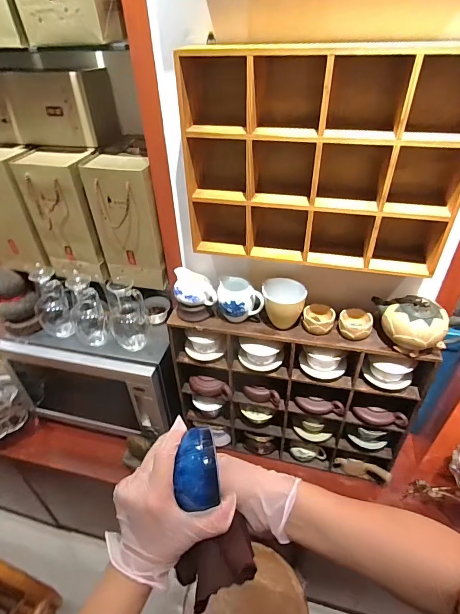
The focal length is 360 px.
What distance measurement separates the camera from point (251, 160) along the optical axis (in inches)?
20.92

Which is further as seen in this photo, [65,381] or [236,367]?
[65,381]

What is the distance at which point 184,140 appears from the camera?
0.533 meters

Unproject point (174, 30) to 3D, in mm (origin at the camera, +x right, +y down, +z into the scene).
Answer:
(-79, -396, 516)

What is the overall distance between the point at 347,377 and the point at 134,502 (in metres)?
0.526

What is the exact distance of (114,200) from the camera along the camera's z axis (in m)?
0.688

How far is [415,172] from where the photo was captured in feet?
1.787

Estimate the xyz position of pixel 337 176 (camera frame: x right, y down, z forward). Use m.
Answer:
(0.175, -0.212, 0.585)

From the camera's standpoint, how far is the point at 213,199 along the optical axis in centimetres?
59.0

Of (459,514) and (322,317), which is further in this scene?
(459,514)

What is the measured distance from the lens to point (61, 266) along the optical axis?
2.761ft

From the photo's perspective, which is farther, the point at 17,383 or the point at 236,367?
the point at 17,383

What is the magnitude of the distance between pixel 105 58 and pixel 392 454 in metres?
1.057

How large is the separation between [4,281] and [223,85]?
2.229ft

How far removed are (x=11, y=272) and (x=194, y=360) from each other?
0.501 metres

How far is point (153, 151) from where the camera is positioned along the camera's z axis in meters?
0.633

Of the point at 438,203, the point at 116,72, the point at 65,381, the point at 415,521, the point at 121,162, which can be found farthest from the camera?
the point at 65,381

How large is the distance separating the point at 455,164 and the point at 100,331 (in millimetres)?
775

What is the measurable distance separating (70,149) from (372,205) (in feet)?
2.050

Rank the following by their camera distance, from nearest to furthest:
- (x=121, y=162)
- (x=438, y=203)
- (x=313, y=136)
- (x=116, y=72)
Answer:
(x=313, y=136)
(x=438, y=203)
(x=121, y=162)
(x=116, y=72)

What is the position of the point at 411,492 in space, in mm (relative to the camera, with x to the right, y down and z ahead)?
(419, 427, 829)

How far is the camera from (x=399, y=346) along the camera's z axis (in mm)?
635

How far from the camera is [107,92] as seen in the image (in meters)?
0.770
